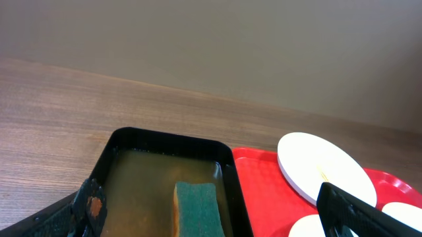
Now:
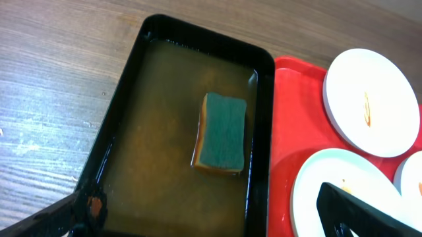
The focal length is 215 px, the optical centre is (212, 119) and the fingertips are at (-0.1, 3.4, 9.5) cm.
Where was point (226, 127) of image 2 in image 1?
[201, 211]
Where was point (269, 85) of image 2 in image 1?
[232, 172]
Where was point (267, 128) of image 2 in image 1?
[241, 205]
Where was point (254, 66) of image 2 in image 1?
[215, 159]
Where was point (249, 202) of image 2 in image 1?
out of view
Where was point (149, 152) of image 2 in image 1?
out of view
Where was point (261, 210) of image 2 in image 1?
out of view
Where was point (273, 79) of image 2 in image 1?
[234, 167]
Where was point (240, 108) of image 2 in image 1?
[210, 190]
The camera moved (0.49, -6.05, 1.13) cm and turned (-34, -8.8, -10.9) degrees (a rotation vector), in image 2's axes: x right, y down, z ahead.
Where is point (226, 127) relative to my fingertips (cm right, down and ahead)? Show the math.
Match in image 1: (201, 211)
Lens distortion: small
With the camera's turn undone = (201, 211) rotated by (34, 8.8, 10.9) degrees = (230, 78)
Parallax in y = 78 − 127 = -49 px
Pixels from centre = 78 − 119 = -41 px
Depth = (focal length × move down − pixels from centre × move ahead) ÷ parallax = (215 × (-6.05) − (-41) × 1.13) ÷ (-49) = (-1300.75 − (-46.33)) ÷ (-49) = -1254.42 ÷ (-49) = 25.6 cm
Right of the camera = (x − centre x) × depth ÷ focal length = (226 − 212) × 25.6 ÷ 215 = 1.7 cm
Down from the camera = (y − centre y) × depth ÷ focal length = (127 − 119) × 25.6 ÷ 215 = 1.0 cm
Offset = (right, down, depth) − fingertips = (1.7, 1.0, 25.6) − (-0.1, 3.4, 9.5) = (1.8, -2.4, 16.1) cm
Between the fingers? no
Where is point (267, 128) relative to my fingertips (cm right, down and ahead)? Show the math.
Match in image 1: (241, 205)
Lens distortion: small
With the camera's turn undone = (241, 205) rotated by (34, 8.8, 10.9) degrees = (269, 81)
Parallax in y = 81 − 128 = -47 px
Pixels from centre = 81 − 119 = -38 px
Depth = (focal length × move down − pixels from centre × move ahead) ÷ parallax = (215 × (-6.05) − (-38) × 1.13) ÷ (-47) = (-1300.75 − (-42.94)) ÷ (-47) = -1257.81 ÷ (-47) = 26.8 cm
Right of the camera = (x − centre x) × depth ÷ focal length = (267 − 212) × 26.8 ÷ 215 = 6.9 cm
Down from the camera = (y − centre y) × depth ÷ focal length = (128 − 119) × 26.8 ÷ 215 = 1.1 cm
Offset = (right, down, depth) − fingertips = (6.9, 1.1, 26.8) − (-0.1, 3.4, 9.5) = (7.0, -2.3, 17.3) cm
Between the fingers? no
